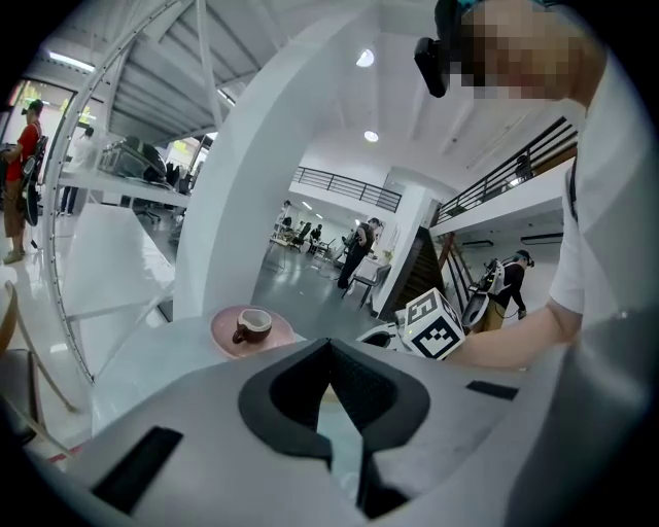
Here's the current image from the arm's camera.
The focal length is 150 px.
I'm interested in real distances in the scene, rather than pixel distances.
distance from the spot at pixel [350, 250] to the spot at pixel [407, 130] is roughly 5.99 m
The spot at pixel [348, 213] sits 5.93 m from the camera.
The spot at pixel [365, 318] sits 2.14 m from the camera.
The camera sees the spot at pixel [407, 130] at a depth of 4.69 m.
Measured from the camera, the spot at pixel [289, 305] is 1.88 m away.
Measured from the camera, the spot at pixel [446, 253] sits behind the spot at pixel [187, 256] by 3.05 m.
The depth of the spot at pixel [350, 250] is 2.91 m.
